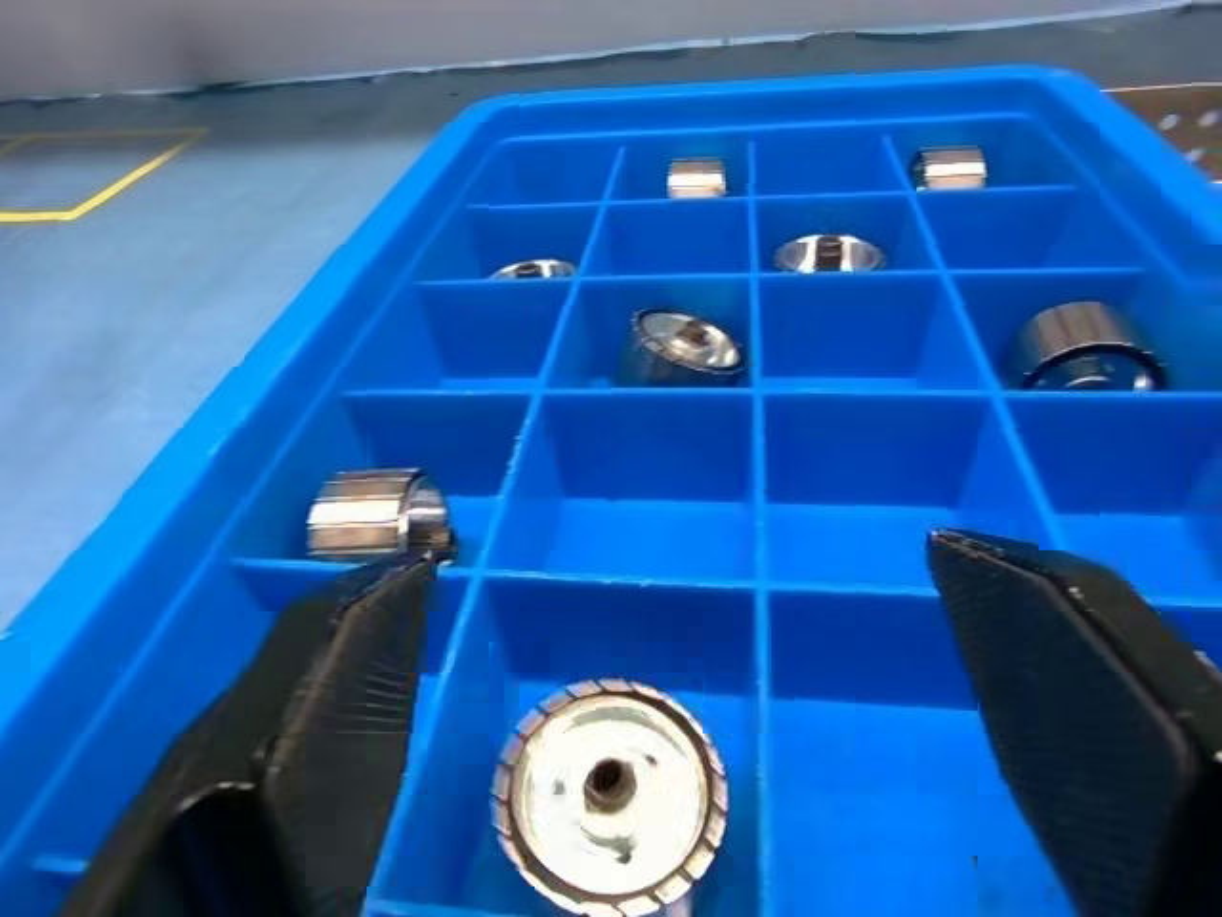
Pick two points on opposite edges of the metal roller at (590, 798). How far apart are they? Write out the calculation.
Actual size ≈ 3.6 cm
Edge pixels: (493, 798), (726, 798)
Size in pixels = 726 - 493 = 233 px
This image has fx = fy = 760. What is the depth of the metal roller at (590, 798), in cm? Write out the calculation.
Depth = focal length · actual size / size in pixels = 760 · 3.6 / 233 = 11.7 cm
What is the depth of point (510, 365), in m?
0.230
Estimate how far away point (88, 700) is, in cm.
11.3
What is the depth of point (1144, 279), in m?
0.190
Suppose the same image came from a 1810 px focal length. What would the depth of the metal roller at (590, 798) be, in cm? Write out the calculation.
Depth = focal length · actual size / size in pixels = 1810 · 3.6 / 233 = 28.0 cm
